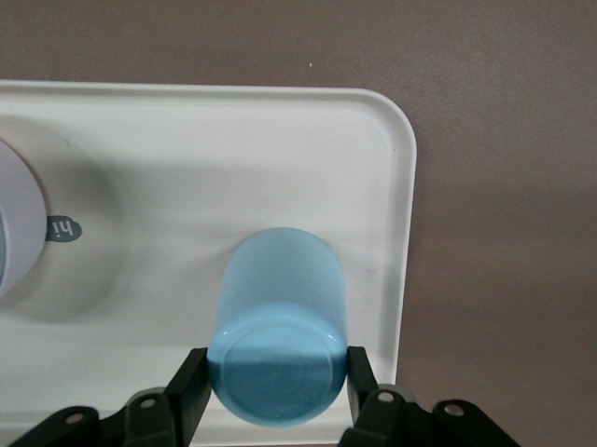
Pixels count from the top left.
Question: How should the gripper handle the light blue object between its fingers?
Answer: Hold it by its sides with a gentle, even squeeze so it doesn't slip or get crushed.

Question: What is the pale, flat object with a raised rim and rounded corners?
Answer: It is a tray.

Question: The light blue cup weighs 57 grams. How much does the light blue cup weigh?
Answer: The light blue cup weighs 57 grams.

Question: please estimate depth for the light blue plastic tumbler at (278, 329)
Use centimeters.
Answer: 13.7 centimeters

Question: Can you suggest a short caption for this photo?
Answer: Robot gripper with a blue cup over a tray

